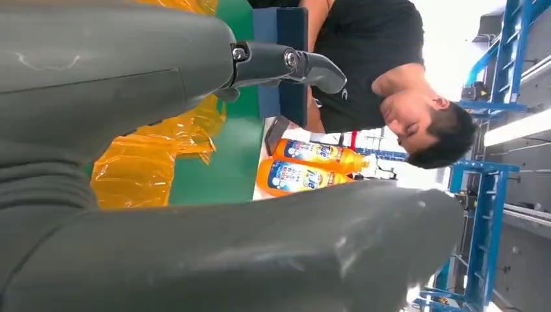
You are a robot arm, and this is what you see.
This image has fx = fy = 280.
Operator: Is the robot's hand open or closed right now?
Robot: It looks open, with a wide gap between its fingers.
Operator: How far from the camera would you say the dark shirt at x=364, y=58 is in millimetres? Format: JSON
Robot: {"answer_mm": 735}
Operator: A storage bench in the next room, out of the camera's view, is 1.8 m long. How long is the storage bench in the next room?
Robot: 1.8 m
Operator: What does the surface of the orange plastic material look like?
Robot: It looks shiny and crinkled, with lots of wrinkles.
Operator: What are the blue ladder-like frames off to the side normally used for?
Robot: Frames like those are normally used for climbing or for supporting things.
